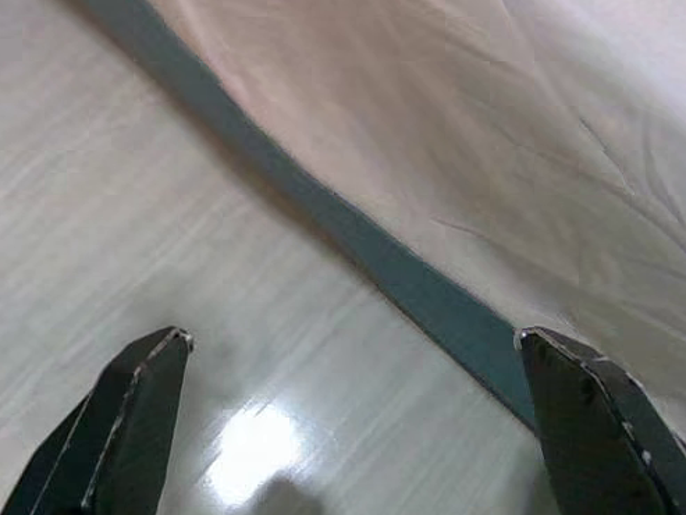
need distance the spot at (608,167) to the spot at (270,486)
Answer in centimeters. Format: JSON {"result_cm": 44.0}
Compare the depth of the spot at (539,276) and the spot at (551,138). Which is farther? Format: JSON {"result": "spot at (539,276)"}
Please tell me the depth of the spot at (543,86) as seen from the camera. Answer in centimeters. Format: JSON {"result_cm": 30.8}
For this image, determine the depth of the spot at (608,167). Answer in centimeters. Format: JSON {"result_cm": 31.3}
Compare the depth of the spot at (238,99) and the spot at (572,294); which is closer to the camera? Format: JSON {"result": "spot at (572,294)"}
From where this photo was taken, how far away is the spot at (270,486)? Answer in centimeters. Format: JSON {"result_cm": 57.2}
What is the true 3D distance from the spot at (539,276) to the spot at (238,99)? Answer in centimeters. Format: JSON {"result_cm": 29.2}
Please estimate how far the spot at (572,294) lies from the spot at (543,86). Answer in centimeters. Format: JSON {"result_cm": 15.5}
